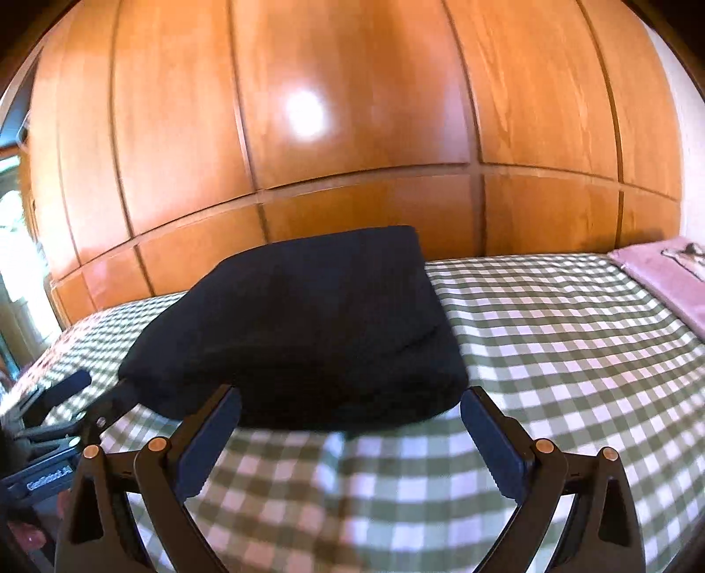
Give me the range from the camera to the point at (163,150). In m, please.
0.408
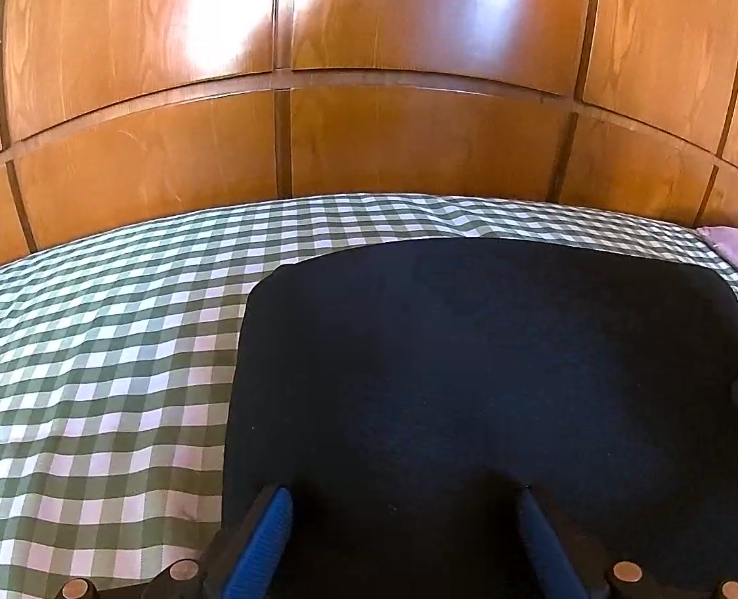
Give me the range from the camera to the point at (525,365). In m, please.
0.147
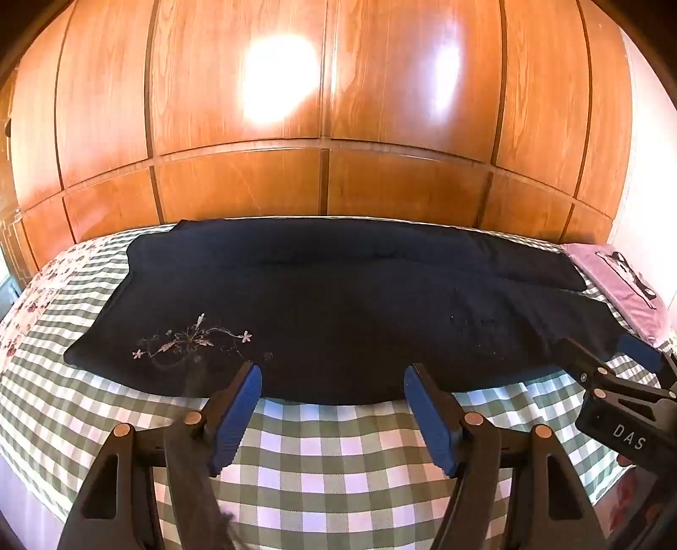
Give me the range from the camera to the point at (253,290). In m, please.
0.303
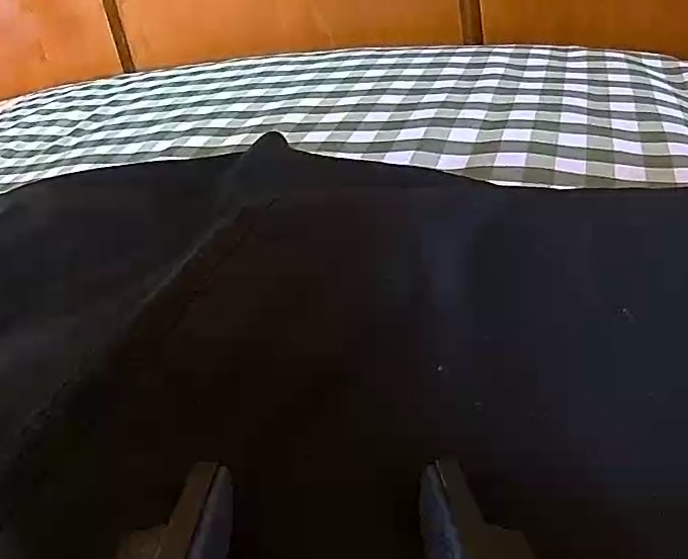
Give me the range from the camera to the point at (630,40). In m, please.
0.454
